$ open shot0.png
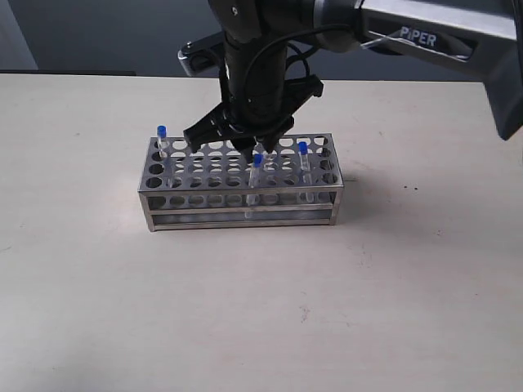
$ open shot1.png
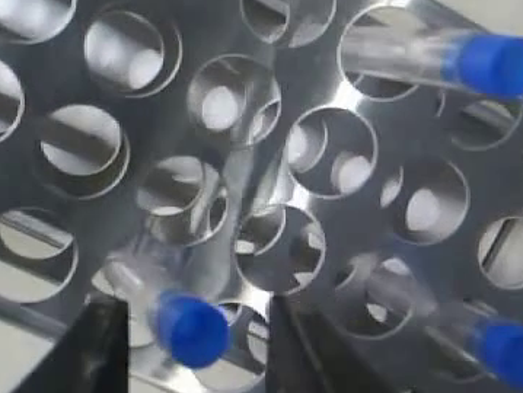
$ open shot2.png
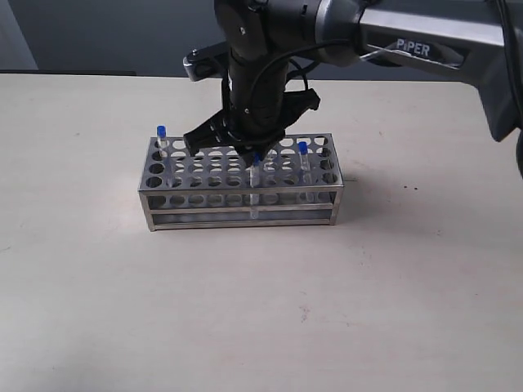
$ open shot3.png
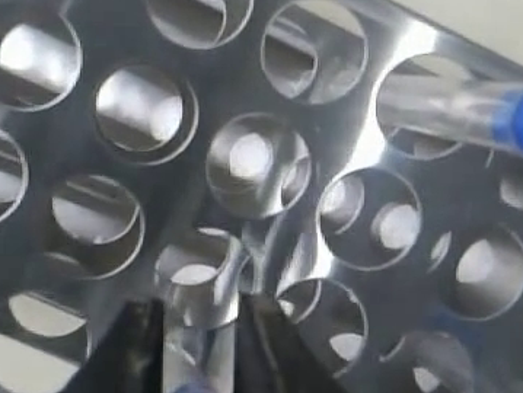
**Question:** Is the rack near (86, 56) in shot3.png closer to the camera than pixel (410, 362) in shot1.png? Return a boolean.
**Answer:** True

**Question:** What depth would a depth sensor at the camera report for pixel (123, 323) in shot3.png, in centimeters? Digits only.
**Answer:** 10.3

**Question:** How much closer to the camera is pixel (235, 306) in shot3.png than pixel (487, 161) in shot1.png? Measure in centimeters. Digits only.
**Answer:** 2.5

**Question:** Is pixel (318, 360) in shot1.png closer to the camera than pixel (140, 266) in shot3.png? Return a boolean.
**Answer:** True

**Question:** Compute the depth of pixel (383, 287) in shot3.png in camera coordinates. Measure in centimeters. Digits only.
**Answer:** 16.0

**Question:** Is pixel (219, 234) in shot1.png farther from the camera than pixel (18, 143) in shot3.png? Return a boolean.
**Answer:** True

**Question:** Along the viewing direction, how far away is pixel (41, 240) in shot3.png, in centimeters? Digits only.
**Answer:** 14.4

